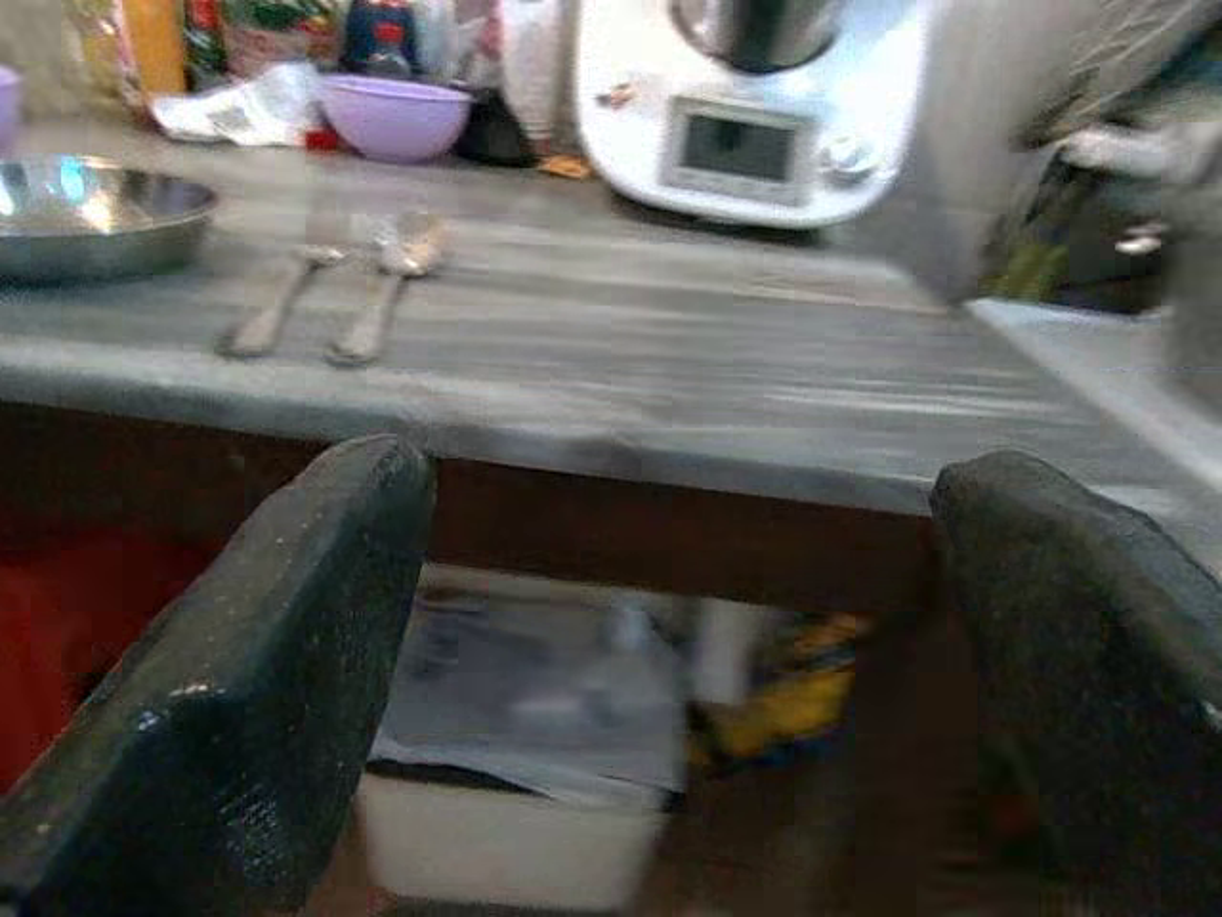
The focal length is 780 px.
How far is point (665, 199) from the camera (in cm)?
62.2
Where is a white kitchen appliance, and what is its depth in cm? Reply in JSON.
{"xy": [757, 113], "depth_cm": 63.8}
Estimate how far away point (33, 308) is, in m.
0.32
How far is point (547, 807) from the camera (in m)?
0.75
